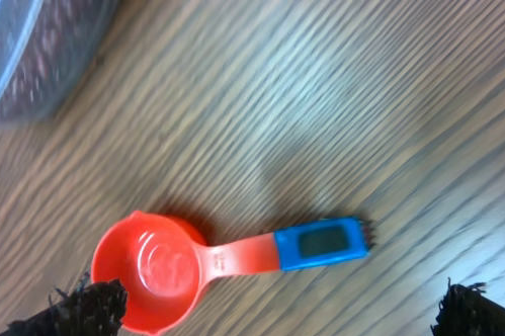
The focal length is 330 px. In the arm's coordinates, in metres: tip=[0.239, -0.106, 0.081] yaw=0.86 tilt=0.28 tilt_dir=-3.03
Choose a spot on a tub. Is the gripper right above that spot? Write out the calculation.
Tub: pixel (4, 51)
Spot straight below the gripper: (320, 205)
Gap right in the picture ~ -0.117 m
Gap up in the picture ~ 0.075 m
Picture right, in the arm's axes = (cos(yaw), sin(yaw)) = (cos(0.86), sin(0.86)) = (0.652, 0.758)
Picture up, in the arm's axes = (-sin(yaw), cos(yaw)) = (-0.758, 0.652)
Move = gap right * picture right + gap up * picture up = -0.117 * (0.652, 0.758) + 0.075 * (-0.758, 0.652) = (-0.133, -0.040) m
Target = tip + move = (0.239, -0.106) + (-0.133, -0.040) = (0.106, -0.146) m
Length of the move = sqrt((-0.133)**2 + (-0.040)**2) = 0.139 m
Lined up (within 0.02 m)? 0.139 >= 0.02, so no
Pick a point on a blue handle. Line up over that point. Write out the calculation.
Blue handle: pixel (322, 244)
Spot straight below the gripper: (320, 205)
Gap right in the picture ~ 0.003 m
Gap up in the picture ~ -0.017 m
Picture right, in the arm's axes = (cos(yaw), sin(yaw)) = (cos(0.86), sin(0.86)) = (0.652, 0.758)
Picture up, in the arm's axes = (-sin(yaw), cos(yaw)) = (-0.758, 0.652)
Move = gap right * picture right + gap up * picture up = 0.003 * (0.652, 0.758) + (-0.017) * (-0.758, 0.652) = (0.015, -0.009) m
Target = tip + move = (0.239, -0.106) + (0.015, -0.009) = (0.254, -0.115) m
Length of the move = sqrt(0.015**2 + (-0.009)**2) = 0.017 m
Lined up already (within 0.02 m)? 0.017 < 0.02, so yes
